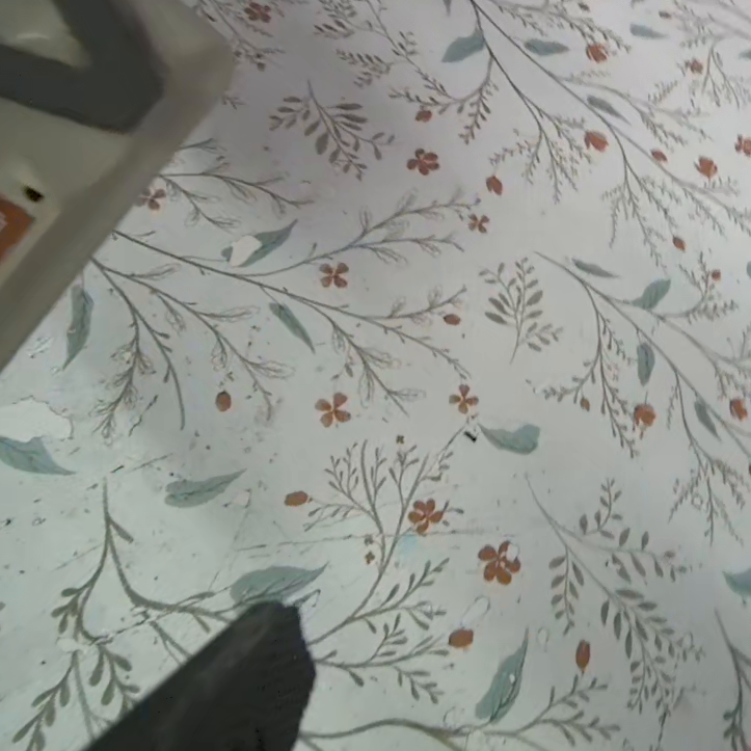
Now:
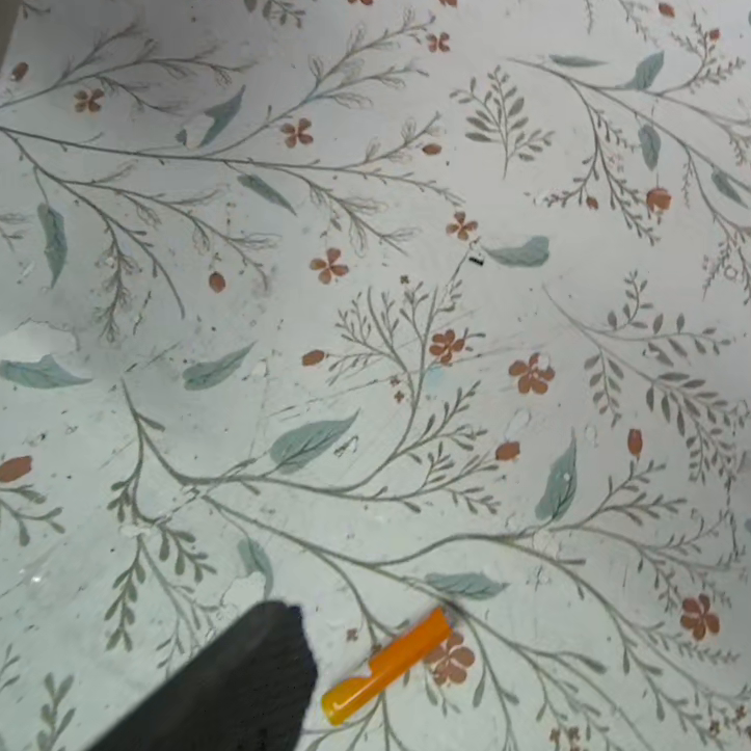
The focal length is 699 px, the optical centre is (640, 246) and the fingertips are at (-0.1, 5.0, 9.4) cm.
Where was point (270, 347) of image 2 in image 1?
[258, 478]
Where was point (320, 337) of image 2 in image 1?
[308, 478]
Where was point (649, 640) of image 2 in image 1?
out of view
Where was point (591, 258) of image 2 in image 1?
[575, 457]
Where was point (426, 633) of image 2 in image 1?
out of view
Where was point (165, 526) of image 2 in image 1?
[105, 647]
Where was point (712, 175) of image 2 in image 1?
[694, 402]
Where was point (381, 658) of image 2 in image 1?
out of view
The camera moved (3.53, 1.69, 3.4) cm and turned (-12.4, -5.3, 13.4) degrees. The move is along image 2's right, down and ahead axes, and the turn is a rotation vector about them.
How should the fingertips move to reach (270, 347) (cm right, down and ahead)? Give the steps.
Same point in image 1: (258, 478)
Lens distortion: small
Without the rotation = (258, 478) rotated by (12.4, 5.3, -13.4) degrees = (397, 380)
Shift in x = 397 - 270 = 127 px
Pixels from centre = 397 - 640 = -243 px
Depth = (focal length · move right - pixels from centre · move ahead) / shift = (699 · 3.53 - (-243) · 3.4) / 127 = (2467.47 - (-826.2)) / 127 = 3293.67 / 127 = 25.9 cm
Right of the camera ≈ -13.7 cm
Down from the camera ≈ 3.5 cm
From the fingertips = (right, down, depth) - fingertips = (-13.7, 3.5, 25.9) - (-0.1, 5.0, 9.4) = (-13.6, -1.5, 16.5) cm
Between the fingers? no
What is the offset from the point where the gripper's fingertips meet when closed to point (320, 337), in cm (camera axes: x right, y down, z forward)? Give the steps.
Same point in image 1: (308, 478)
Lens distortion: small
Without the rotation = (308, 478) rotated by (12.4, 5.3, -13.4) degrees = (439, 371)
Shift in x = 439 - 320 = 119 px
Pixels from centre = 439 - 640 = -201 px
Depth = (focal length · move right - pixels from centre · move ahead) / shift = (699 · 3.53 - (-201) · 3.4) / 119 = (2467.47 - (-683.4)) / 119 = 3150.87 / 119 = 26.5 cm
Right of the camera ≈ -12.2 cm
Down from the camera ≈ 3.2 cm
From the fingertips = (right, down, depth) - fingertips = (-12.2, 3.2, 26.5) - (-0.1, 5.0, 9.4) = (-12.1, -1.8, 17.1) cm
Between the fingers? no
